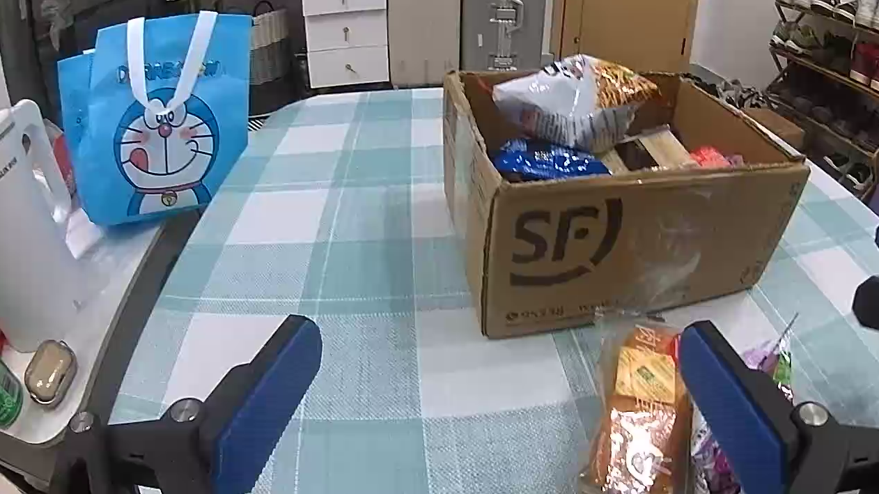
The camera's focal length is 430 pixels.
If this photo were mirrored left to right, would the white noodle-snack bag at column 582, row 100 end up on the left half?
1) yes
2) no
1
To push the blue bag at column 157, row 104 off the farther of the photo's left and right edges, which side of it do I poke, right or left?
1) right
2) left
2
